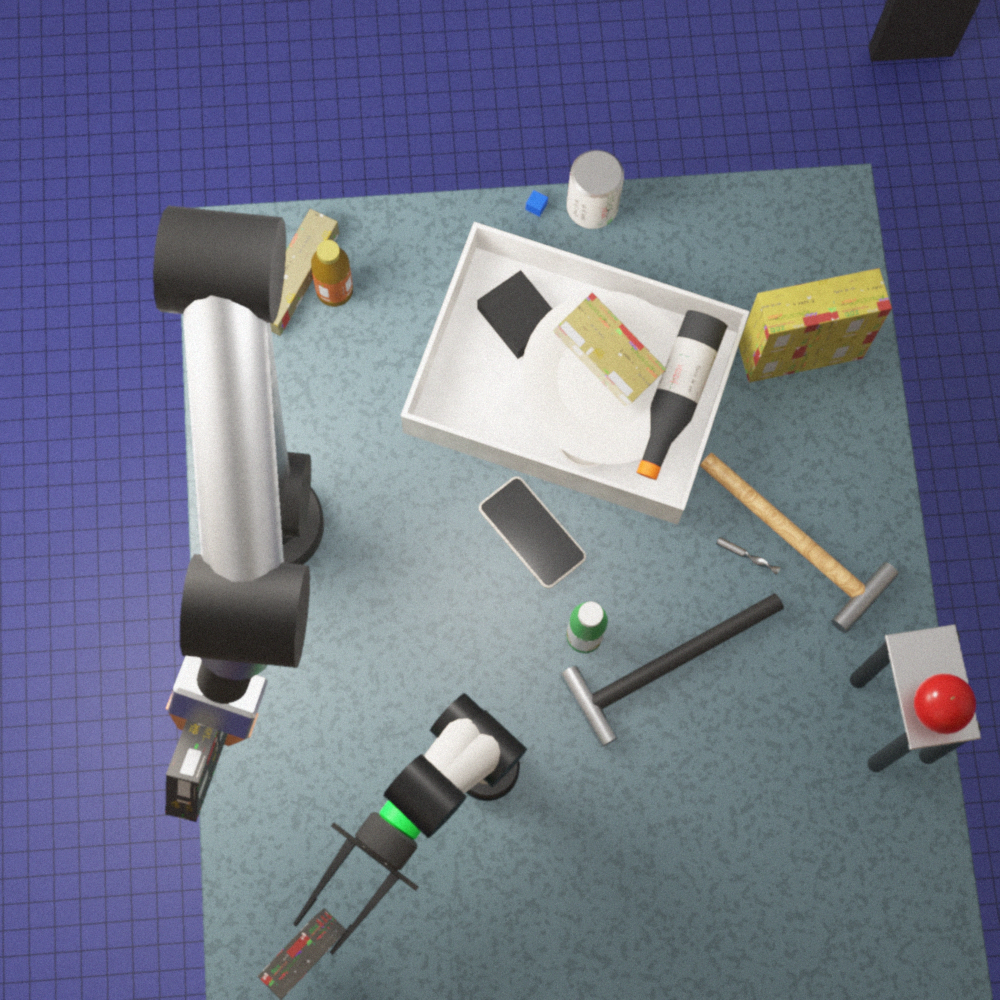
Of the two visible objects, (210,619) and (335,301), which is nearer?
(210,619)

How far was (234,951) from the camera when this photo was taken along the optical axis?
2450 millimetres

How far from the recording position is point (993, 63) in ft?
12.254

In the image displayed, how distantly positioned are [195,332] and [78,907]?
5.307 ft

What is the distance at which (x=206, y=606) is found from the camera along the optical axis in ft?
6.392

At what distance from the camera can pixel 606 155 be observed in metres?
2.648

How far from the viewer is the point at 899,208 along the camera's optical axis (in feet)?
11.962

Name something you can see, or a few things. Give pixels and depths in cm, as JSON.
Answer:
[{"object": "can", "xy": [595, 189], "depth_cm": 263.3}]

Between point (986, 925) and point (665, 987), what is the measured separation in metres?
1.044

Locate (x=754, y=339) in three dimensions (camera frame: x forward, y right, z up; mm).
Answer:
(2584, 345, 217)

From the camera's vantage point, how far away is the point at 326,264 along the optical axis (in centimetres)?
258.2

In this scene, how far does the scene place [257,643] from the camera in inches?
77.06

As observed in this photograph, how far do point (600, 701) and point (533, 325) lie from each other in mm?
532

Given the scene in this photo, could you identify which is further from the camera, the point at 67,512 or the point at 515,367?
the point at 67,512

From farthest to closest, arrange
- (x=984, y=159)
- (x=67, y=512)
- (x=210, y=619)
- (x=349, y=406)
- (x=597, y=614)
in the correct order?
(x=984, y=159)
(x=67, y=512)
(x=349, y=406)
(x=597, y=614)
(x=210, y=619)

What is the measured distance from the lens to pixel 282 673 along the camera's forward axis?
8.367 ft

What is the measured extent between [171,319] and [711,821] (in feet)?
5.157

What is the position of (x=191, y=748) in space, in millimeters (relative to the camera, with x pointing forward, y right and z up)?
(2152, -348, -280)
